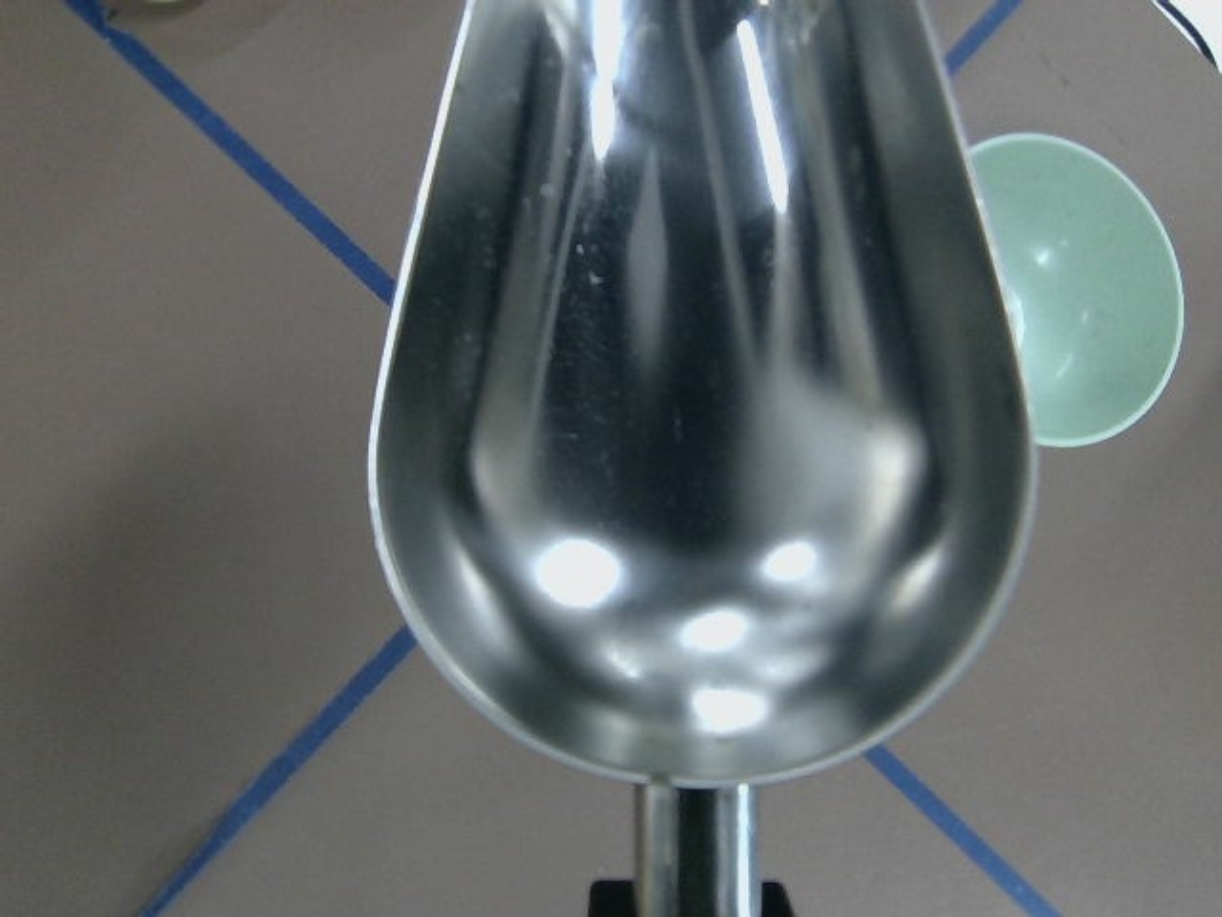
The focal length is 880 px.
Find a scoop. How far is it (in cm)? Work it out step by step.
Location: (701, 447)
Edge pixels: (371, 458), (1032, 458)
Apparent size = 1032 - 371 = 661 px
Real size: about 12.8 cm
Distance = focal length * real size / apparent size = 880 * 12.8 / 661 = 17.0 cm
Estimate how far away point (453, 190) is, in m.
0.183
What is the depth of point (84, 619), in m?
0.336
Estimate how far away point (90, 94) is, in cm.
35.7
